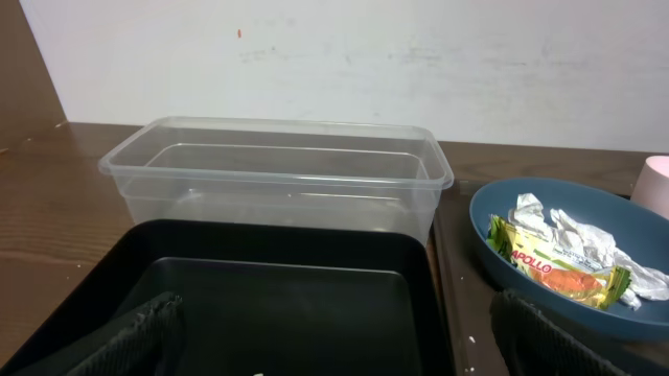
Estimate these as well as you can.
> What is the vector from the point where the gripper's fingertips close together to the pink cup? Camera axes: x right, y up, z forward. Unit: m.
(0.326, 0.033, 0.252)
